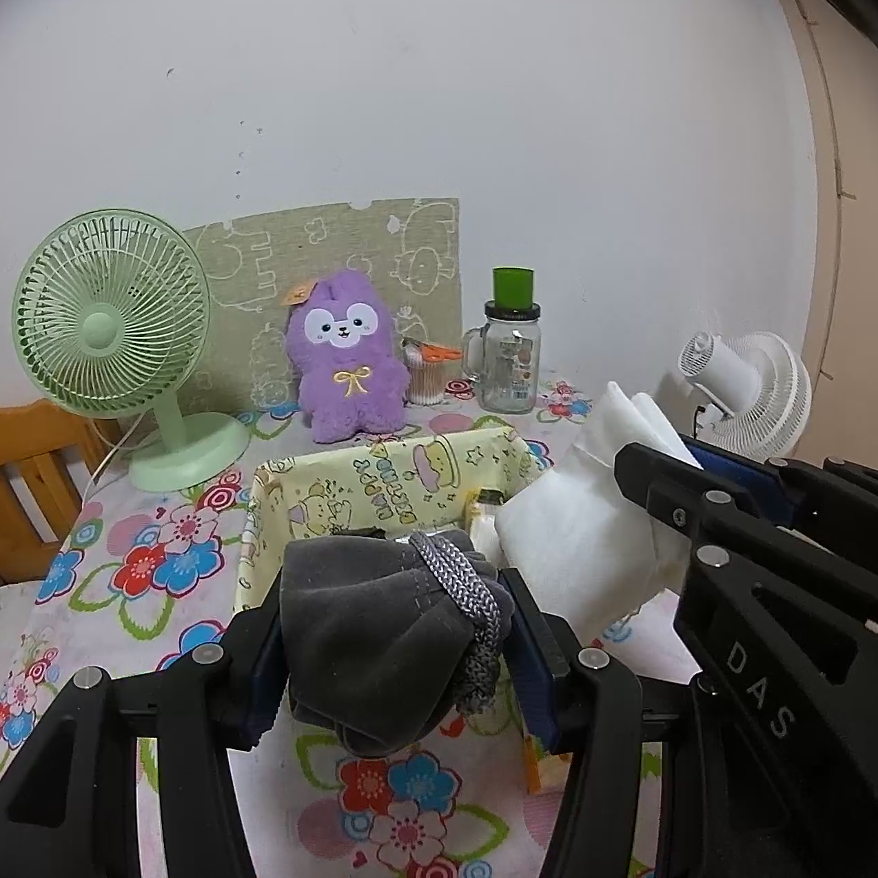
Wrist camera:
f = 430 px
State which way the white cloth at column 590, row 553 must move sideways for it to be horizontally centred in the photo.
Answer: Left
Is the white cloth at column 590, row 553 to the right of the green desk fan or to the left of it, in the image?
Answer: Right
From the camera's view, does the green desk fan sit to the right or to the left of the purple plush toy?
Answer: Left
